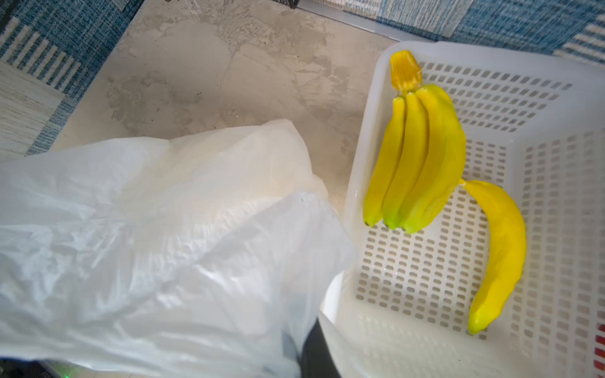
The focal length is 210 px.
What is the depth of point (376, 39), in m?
0.395
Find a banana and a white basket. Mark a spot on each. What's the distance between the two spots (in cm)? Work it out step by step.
Banana: at (389, 154), depth ≈ 26.2 cm
White basket: at (530, 100), depth ≈ 27.0 cm
Offset in the image plane ≈ 19.4 cm
Depth offset = 27.0 - 26.2 = 0.8 cm
Straight-line distance = sqrt(offset in the image plane^2 + depth offset^2) = sqrt(19.4^2 + 0.8^2) = 19.4 cm
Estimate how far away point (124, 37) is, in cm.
44.8
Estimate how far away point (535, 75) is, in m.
0.246
